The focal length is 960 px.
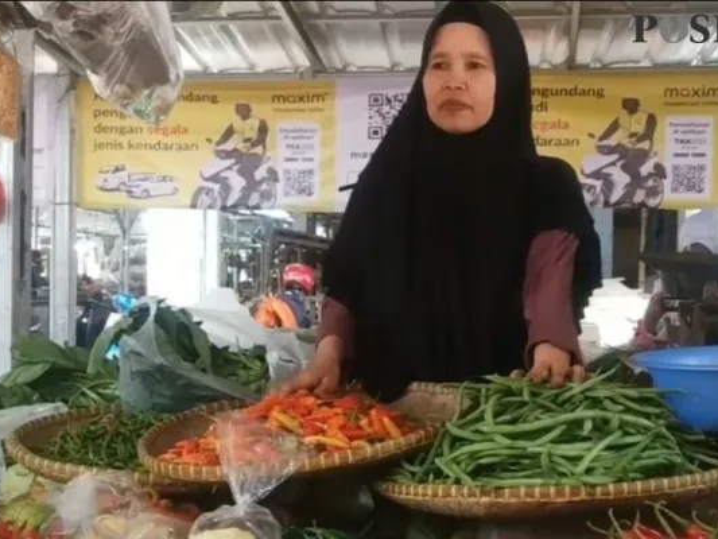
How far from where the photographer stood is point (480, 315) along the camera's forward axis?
9.32 ft

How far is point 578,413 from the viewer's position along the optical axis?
2171 millimetres

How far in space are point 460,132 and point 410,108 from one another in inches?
7.1

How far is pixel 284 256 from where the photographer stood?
7.65m

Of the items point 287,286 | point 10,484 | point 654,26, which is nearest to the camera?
point 10,484

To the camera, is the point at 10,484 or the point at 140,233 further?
the point at 140,233

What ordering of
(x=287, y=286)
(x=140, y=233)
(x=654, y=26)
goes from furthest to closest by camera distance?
(x=140, y=233)
(x=287, y=286)
(x=654, y=26)

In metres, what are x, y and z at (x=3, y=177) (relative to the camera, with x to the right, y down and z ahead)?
(-1.57, -0.41, 4.21)

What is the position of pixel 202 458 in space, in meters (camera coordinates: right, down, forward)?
(-0.35, 0.42, 2.14)

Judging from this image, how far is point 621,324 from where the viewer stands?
8.32m

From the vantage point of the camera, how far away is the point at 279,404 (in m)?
2.38

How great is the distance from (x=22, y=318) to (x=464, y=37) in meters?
2.61

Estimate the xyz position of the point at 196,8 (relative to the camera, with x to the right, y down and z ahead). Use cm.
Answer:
(-80, -127, 466)

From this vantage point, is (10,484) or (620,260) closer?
(10,484)

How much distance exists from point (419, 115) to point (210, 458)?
1285 millimetres

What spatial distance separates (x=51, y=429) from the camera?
2.76m

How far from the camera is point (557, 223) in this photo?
282cm

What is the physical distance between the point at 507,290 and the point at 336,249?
540mm

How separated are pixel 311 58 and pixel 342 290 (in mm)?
3111

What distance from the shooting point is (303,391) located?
101 inches

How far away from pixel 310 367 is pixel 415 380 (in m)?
0.32

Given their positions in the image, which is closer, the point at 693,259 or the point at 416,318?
the point at 416,318

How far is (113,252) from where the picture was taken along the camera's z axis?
1025cm
